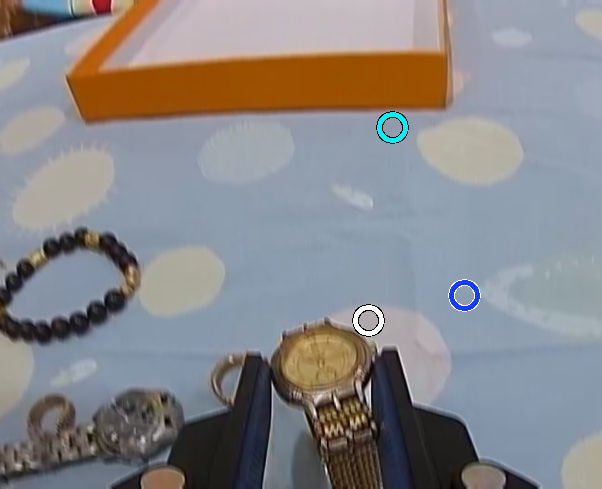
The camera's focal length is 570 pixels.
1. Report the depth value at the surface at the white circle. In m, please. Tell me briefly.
Close to 0.187 m.
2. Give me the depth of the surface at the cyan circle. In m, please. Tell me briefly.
Depth: 0.260 m.
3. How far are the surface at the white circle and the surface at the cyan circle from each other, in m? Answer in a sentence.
I get 0.110 m.
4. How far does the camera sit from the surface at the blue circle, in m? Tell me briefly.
Depth: 0.187 m.
